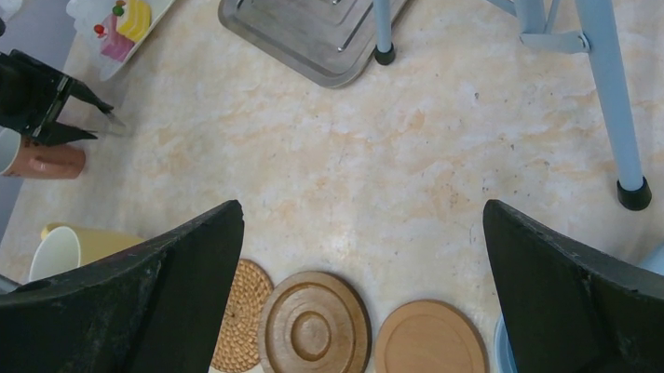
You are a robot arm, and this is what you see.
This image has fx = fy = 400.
Projected onto the approach axis, the distance from the fingertips to the yellow cup comes to 0.105 meters.
Taken left-right from the claw, the yellow cup is located 0.297 meters to the left.
Measured against the claw, the blue tripod lies right.
Only counting the approach direction, the blue tripod is forward of the fingertip plane by 0.073 meters.
